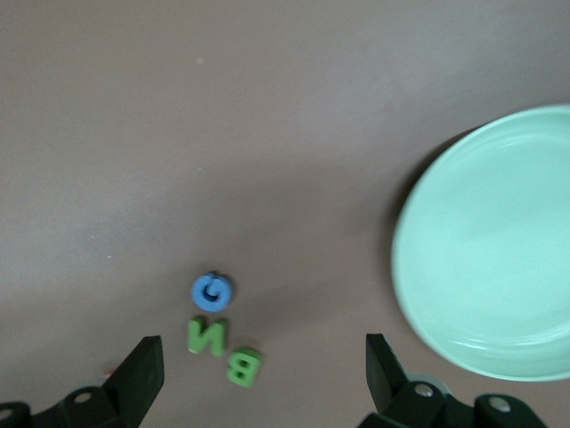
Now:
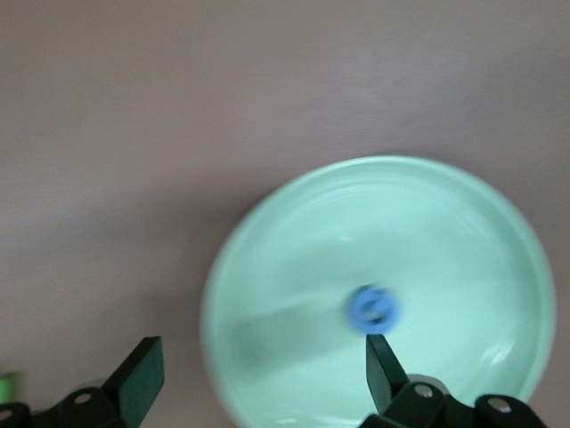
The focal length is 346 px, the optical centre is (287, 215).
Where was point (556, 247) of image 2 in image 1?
out of view
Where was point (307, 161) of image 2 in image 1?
[462, 122]
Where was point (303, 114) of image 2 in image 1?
[457, 82]
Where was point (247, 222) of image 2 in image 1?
[427, 175]
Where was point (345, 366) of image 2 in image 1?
[502, 292]
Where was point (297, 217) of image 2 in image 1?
[458, 169]
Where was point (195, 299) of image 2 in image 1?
[371, 247]
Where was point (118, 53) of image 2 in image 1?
[299, 51]
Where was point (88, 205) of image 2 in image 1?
[280, 179]
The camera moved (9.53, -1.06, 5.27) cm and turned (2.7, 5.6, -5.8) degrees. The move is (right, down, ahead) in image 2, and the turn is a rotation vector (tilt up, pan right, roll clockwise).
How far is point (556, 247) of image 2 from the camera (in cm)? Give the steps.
Match in image 1: out of view, so can't triangulate
Depth by eye: about 21.6 cm
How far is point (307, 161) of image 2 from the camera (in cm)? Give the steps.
Match in image 1: (462, 122)
Lens distortion: small
With the camera's turn undone = (462, 122) rotated by (-2.7, -5.6, 5.8) degrees = (427, 158)
Disparity in x = 427 - 307 = 120 px
Pixels from centre = 427 - 287 = 140 px
Depth = (focal length * move right - pixels from centre * move ahead) / disparity = (346 * 9.53 - 140 * 5.27) / 120 = (3297.38 - 737.8) / 120 = 2559.58 / 120 = 21.3 cm
